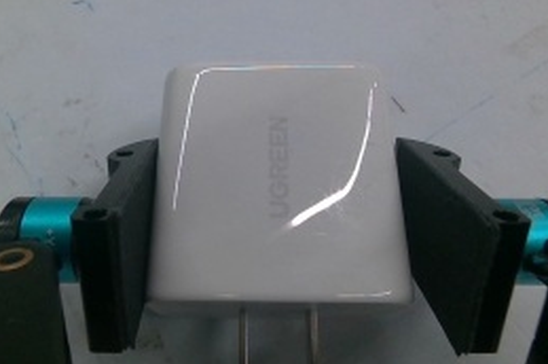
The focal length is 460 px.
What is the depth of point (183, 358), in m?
0.098
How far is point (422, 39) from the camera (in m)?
0.130
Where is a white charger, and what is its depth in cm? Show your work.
Location: (278, 227)
Opposite edges: (155, 233), (403, 233)
Size in the image = 403 - 155 = 248 px
Real size ~ 4.4 cm
Distance = focal length * real size / size in the image = 460 * 4.4 / 248 = 8.2 cm
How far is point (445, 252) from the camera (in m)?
0.077
